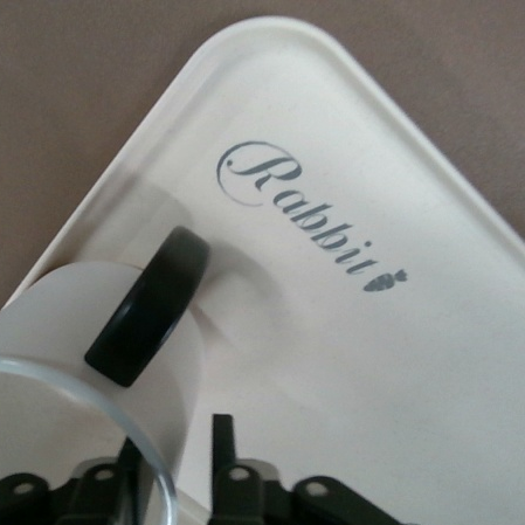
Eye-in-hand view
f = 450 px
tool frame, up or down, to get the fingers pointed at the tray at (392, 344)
up
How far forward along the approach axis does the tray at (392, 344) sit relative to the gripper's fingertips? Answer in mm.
30mm
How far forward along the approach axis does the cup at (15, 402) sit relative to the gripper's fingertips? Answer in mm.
14mm
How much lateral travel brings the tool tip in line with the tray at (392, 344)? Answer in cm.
right: 8.7cm
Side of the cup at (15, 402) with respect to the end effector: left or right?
left
